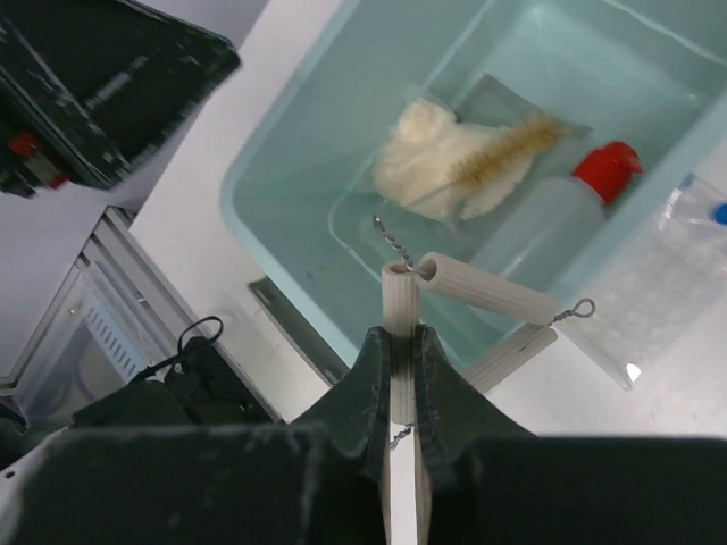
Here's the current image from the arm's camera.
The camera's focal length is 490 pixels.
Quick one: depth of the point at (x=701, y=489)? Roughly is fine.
Somewhere near 3 centimetres.
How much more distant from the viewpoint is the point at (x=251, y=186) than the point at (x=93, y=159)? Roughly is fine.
Approximately 16 centimetres.
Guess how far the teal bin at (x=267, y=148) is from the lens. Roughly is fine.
Estimated at 32 centimetres.
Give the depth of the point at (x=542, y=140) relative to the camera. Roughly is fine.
The depth is 33 centimetres.
